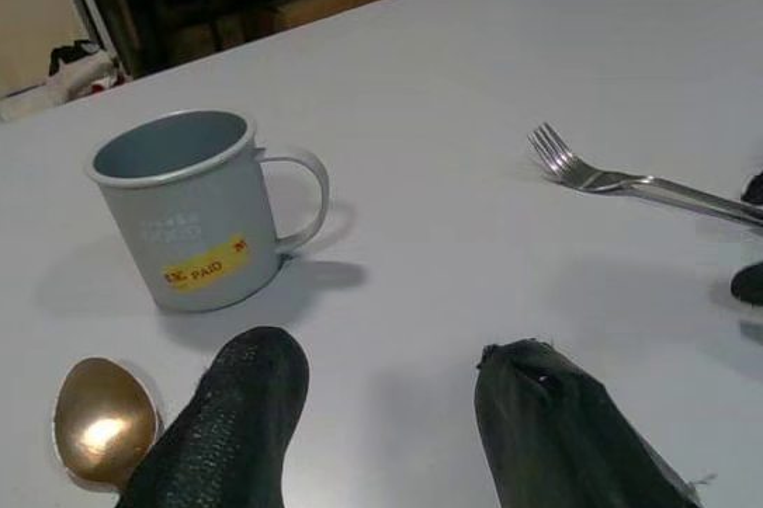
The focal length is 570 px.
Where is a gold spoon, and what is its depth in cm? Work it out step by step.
Location: (104, 420)
Edges: (67, 470), (133, 376)
Apparent span = sqrt((133 - 67)^2 + (470 - 376)^2) = 115 px
True span: about 4.5 cm
Depth = focal length * true span / apparent span = 570 * 4.5 / 115 = 22.3 cm
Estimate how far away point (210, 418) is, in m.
0.07
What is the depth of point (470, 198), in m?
0.33
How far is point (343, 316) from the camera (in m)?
0.27
